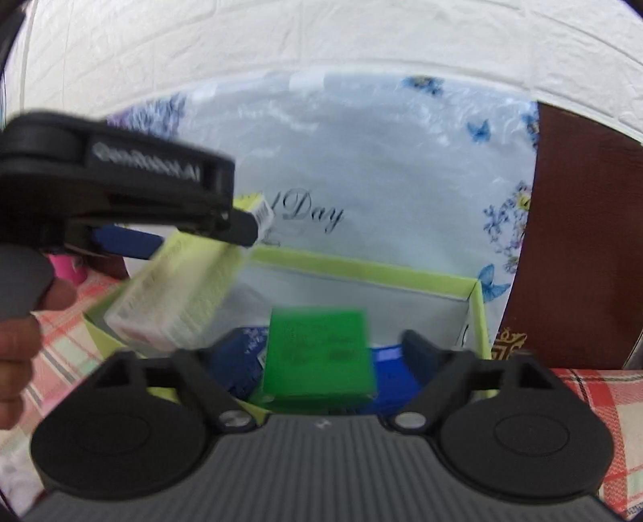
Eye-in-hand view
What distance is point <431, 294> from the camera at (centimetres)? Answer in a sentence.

In this image, the depth of point <431, 294> is roughly 23.0 centimetres.

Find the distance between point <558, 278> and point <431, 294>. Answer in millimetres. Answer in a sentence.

The Euclidean distance from point <558, 278> to point <431, 294> measures 121 millimetres.

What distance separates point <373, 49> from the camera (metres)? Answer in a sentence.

The distance between the lens and point <373, 49> is 0.197 metres.

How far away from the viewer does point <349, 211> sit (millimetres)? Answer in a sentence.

Point <349, 211> has a depth from the camera of 239 millimetres.

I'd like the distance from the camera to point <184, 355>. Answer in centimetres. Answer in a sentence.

Point <184, 355> lies at roughly 8.4 centimetres from the camera.

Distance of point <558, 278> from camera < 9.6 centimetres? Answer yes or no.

No.

